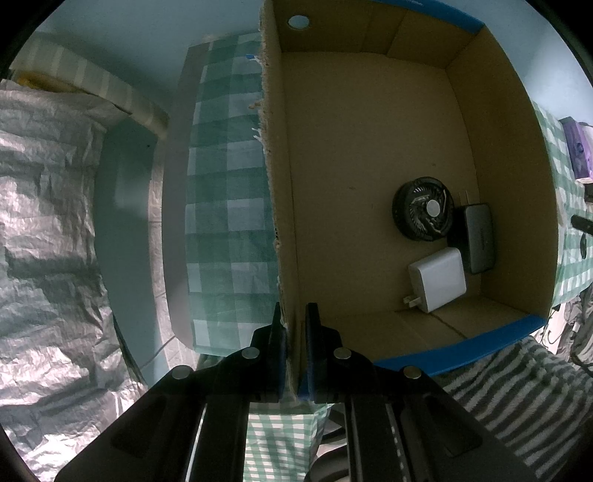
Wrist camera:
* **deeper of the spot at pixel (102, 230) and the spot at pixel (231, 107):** The spot at pixel (102, 230)
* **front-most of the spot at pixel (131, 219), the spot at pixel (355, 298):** The spot at pixel (355, 298)
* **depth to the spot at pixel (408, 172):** 0.19 m
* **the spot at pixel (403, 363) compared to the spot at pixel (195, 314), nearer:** The spot at pixel (403, 363)
